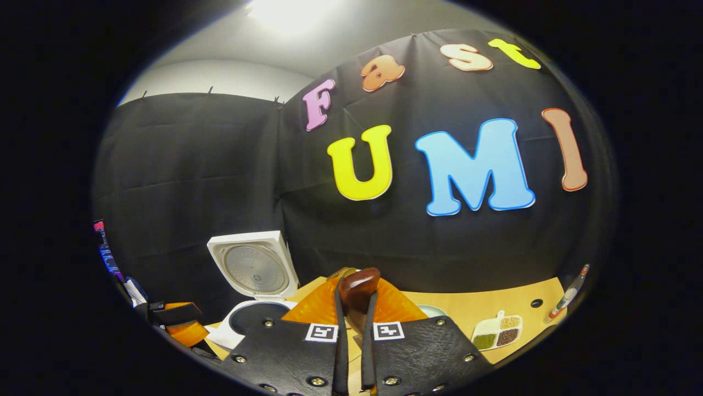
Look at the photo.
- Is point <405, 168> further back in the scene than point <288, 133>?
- No
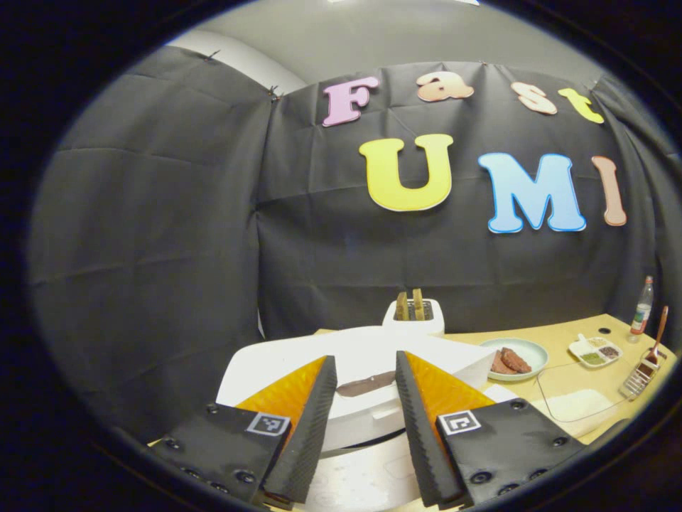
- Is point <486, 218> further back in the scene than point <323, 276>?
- No
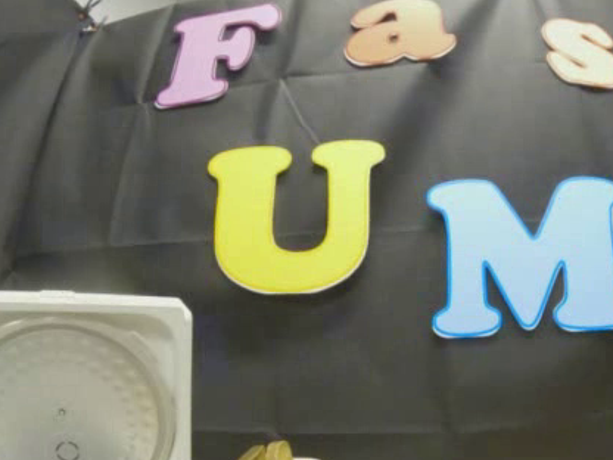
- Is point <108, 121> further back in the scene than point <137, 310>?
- Yes
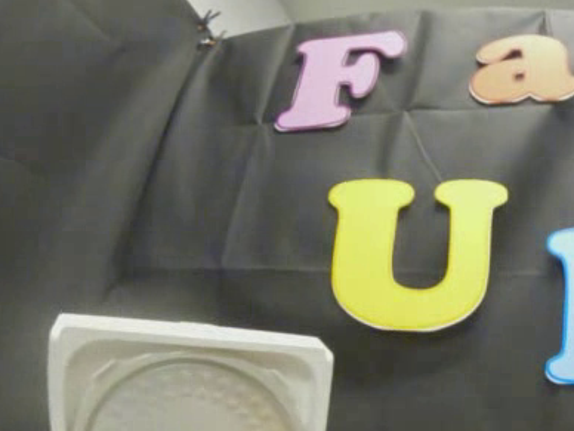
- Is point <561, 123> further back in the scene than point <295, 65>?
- No
